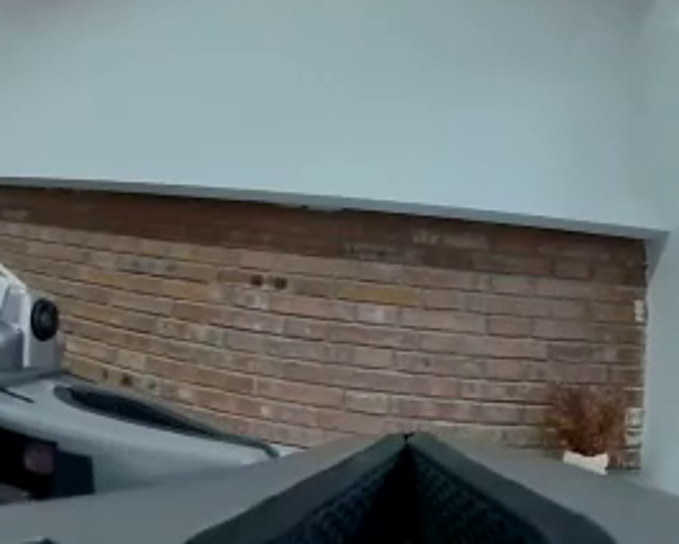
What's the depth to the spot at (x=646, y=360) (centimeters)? The depth is 88.2 centimeters.
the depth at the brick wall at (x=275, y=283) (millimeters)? Maybe 1126 millimeters.
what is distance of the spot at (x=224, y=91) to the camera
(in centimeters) Looks like 111.8 centimeters.
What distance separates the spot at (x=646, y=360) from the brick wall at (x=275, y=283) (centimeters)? It's about 110.0 centimeters.
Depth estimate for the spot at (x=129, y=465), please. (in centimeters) Its depth is about 11.0 centimeters.
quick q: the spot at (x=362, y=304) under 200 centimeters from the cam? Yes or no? yes
